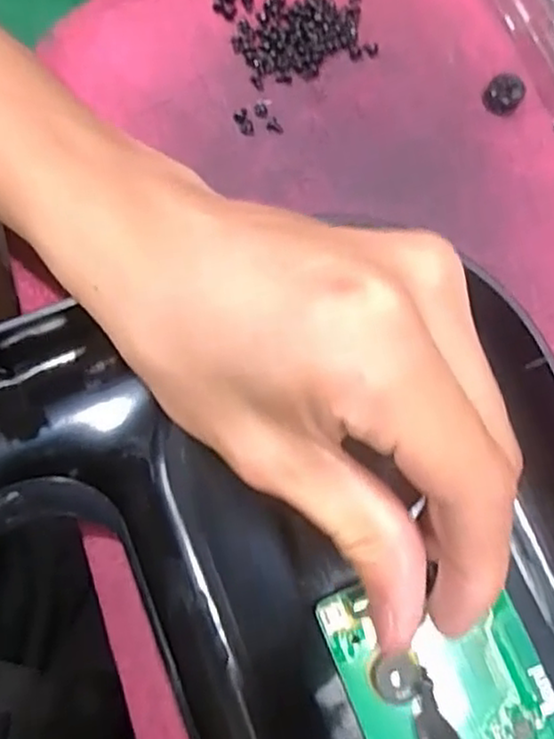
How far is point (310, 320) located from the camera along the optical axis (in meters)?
0.131

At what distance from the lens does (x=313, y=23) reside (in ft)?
0.897

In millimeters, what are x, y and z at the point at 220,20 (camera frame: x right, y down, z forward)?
(-24, -146, 277)

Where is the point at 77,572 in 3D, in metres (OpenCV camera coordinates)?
(-0.125, 0.126, 0.450)

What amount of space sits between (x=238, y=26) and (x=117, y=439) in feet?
0.572

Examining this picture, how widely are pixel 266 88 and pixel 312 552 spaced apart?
183 mm

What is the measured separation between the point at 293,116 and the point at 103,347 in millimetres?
119

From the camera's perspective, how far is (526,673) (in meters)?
0.233

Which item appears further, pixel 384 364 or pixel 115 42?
pixel 115 42

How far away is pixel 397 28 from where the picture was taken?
27.8cm

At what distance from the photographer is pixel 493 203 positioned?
0.871 ft

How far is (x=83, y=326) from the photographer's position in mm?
232

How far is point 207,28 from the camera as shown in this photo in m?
0.276

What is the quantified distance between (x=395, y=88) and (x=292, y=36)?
47mm

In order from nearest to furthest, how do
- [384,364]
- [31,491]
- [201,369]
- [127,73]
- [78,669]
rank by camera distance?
[384,364] → [201,369] → [31,491] → [127,73] → [78,669]

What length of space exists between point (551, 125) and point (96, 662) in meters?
0.394

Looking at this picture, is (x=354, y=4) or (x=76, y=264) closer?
(x=76, y=264)

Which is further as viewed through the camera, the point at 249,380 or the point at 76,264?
the point at 76,264

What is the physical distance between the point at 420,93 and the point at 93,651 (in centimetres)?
37.4

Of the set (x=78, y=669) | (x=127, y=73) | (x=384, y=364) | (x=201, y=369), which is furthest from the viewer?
(x=78, y=669)

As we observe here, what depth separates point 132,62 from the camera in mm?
270

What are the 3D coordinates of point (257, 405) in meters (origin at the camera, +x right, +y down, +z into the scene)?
(-0.004, 0.007, 0.153)

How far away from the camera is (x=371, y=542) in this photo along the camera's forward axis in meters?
0.165
